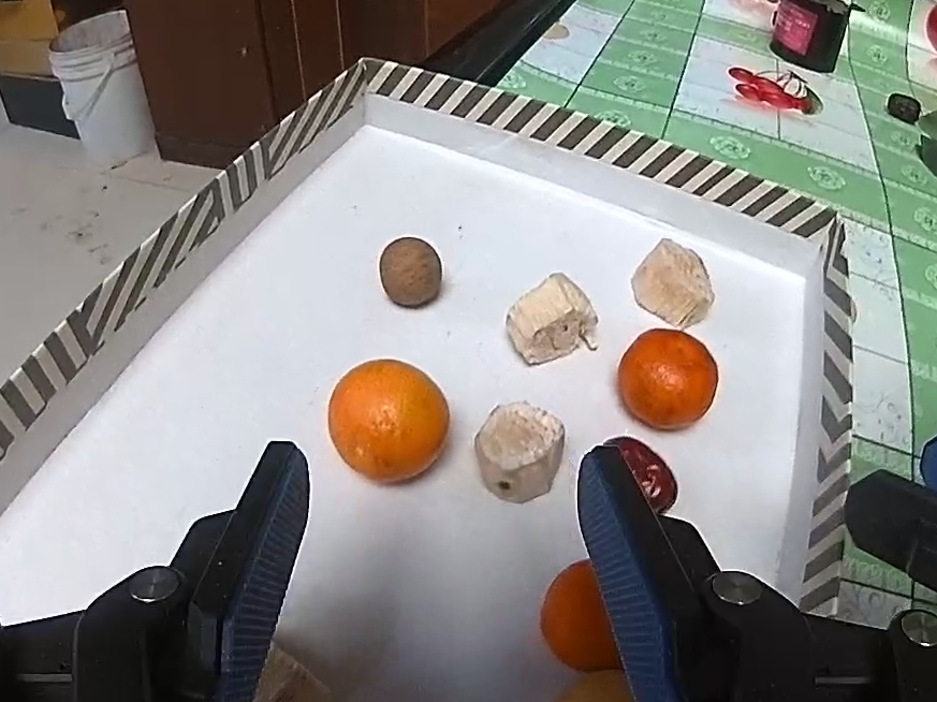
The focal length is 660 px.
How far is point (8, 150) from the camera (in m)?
1.807
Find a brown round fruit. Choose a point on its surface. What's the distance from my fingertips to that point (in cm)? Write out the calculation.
Where the fingertips would meet: at (439, 477), depth: about 13.1 cm
Brown round fruit: at (410, 269), depth: about 22.5 cm
Forward = object depth - fingertip depth = 22.5 - 13.1 = 9.4 cm
Right of the fingertips: about -1.0 cm
Down from the fingertips: about -4.7 cm
Total distance = sqrt(forward^2 + right^2 + down^2) = sqrt(9.4^2 + (-1.0)^2 + (-4.7)^2) = 10.6 cm
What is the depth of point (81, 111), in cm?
159.4
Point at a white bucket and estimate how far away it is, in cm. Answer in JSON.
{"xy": [102, 86], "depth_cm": 153.9}
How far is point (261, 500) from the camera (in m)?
0.100
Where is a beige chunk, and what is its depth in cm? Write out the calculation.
Location: (521, 447)
Edges: (495, 496), (540, 408)
Apparent size = sqrt((540 - 495)^2 + (496 - 408)^2) = 99 px
Physical size: about 2.8 cm
Distance from the camera = focal length * physical size / apparent size = 660 * 2.8 / 99 = 18.7 cm
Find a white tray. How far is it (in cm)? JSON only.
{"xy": [587, 133], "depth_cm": 27.0}
